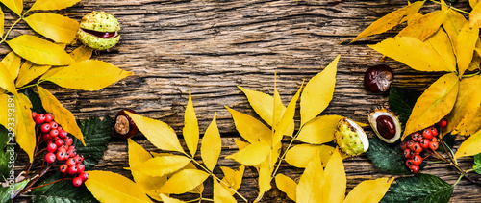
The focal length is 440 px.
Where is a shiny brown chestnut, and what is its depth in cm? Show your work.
Position in the image: (378, 79)
Endpoints: (366, 88), (392, 69)
Size in pixels = √((392 − 366)² + (88 − 69)²) = 32 px
Physical size ≈ 3.4 cm
Distance from the camera = focal length × physical size ÷ size in pixels = 440 × 3.4 ÷ 32 = 46.8 cm
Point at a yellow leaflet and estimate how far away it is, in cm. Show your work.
Position in the image: (87, 75)
Endpoints: (40, 78), (131, 72)
Size in pixels = √((131 − 40)² + (78 − 72)²) = 91 px
Physical size ≈ 9.1 cm
Distance from the camera = focal length × physical size ÷ size in pixels = 440 × 9.1 ÷ 91 = 44.0 cm
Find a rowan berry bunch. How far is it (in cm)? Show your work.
Position in the image: (60, 147)
Endpoints: (34, 112), (83, 182)
Size in pixels = √((83 − 34)² + (182 − 112)²) = 85 px
Physical size ≈ 8.6 cm
Distance from the camera = focal length × physical size ÷ size in pixels = 440 × 8.6 ÷ 85 = 44.5 cm
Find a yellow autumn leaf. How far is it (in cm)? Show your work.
Position in the image: (413, 54)
Endpoints: (368, 45), (455, 68)
Size in pixels = √((455 − 368)² + (68 − 45)²) = 90 px
Physical size ≈ 8.8 cm
Distance from the camera = focal length × physical size ÷ size in pixels = 440 × 8.8 ÷ 90 = 43.0 cm
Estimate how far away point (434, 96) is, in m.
0.438
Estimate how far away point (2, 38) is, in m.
0.456
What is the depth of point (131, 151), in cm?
45.0
